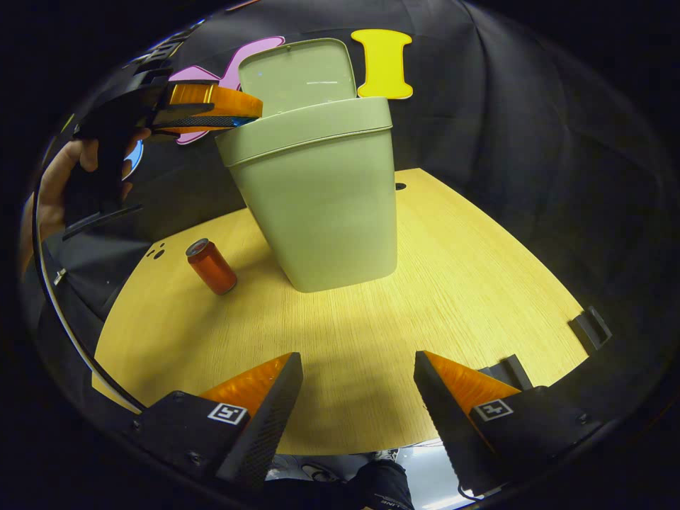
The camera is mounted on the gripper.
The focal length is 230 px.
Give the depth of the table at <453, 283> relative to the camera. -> Roughly 29.5 cm
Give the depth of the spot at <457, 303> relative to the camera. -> Roughly 26.7 cm
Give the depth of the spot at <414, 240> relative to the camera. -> Roughly 39.2 cm
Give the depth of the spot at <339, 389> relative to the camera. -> Roughly 21.5 cm
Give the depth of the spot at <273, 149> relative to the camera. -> Roughly 20.2 cm
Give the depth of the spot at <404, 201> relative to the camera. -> Roughly 51.0 cm
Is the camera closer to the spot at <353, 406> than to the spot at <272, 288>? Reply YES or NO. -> YES
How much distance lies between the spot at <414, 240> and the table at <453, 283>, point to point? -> Roughly 12.6 cm
